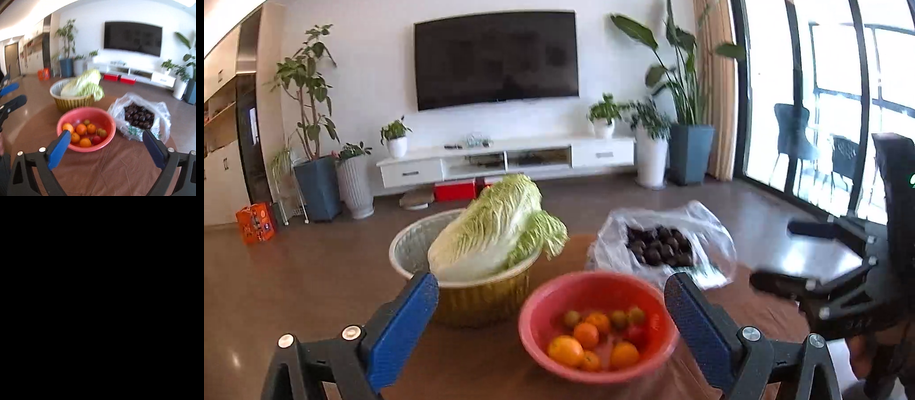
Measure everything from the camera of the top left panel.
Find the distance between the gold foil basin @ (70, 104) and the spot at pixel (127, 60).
2.03 m.
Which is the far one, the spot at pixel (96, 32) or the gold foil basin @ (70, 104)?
The spot at pixel (96, 32).
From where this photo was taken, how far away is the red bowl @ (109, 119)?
0.32 m.
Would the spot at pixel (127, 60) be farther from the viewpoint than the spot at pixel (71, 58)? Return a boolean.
False
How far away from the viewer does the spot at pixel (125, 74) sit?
1.98 m.
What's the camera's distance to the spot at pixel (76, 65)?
2.24 m.
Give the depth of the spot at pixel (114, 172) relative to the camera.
0.19 m.
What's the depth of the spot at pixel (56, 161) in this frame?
0.06 m.
